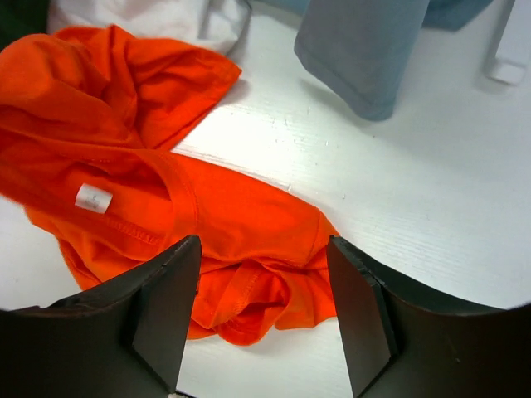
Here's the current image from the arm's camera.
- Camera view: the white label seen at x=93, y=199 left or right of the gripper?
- Looks like left.
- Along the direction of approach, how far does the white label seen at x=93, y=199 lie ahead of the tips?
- 3.8 inches forward.
